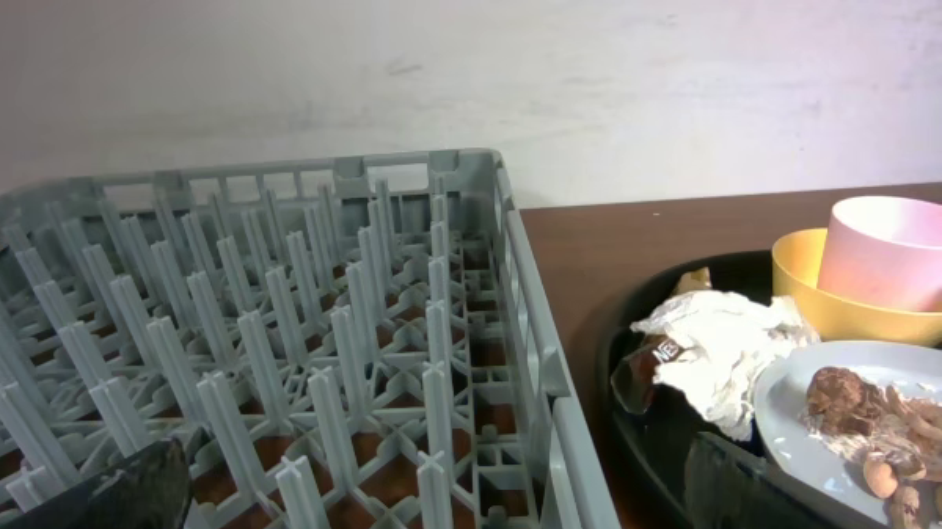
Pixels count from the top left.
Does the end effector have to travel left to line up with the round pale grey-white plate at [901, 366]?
No.
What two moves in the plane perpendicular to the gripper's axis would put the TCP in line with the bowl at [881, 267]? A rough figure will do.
To center the bowl at [881, 267] on the tool axis, the gripper moves 0.28m to the right and 0.06m down.
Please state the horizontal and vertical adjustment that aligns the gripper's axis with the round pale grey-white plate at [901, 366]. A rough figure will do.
Move the gripper 0.29m to the right and 0.12m down.
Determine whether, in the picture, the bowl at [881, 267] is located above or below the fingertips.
In the picture, the bowl at [881, 267] is above the fingertips.
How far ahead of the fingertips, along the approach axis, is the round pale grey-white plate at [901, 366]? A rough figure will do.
Roughly 0.20m ahead of the tips.
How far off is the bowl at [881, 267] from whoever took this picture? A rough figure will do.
Estimated at 0.32m.
